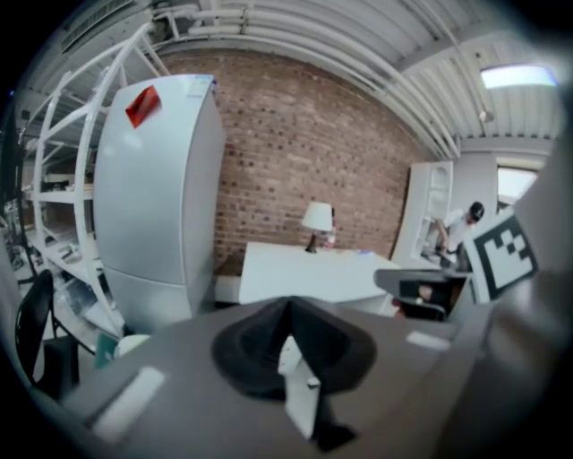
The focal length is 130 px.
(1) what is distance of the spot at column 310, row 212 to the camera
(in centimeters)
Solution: Around 89.9 cm
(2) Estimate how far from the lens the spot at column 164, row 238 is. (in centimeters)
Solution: Around 39.9 cm
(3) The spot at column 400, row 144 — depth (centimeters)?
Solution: Around 126.3 cm
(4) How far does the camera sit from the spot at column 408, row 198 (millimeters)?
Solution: Around 1366 mm
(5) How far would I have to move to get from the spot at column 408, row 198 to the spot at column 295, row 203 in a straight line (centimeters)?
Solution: Around 152.2 cm
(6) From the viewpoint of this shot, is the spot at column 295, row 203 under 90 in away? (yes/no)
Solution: Yes
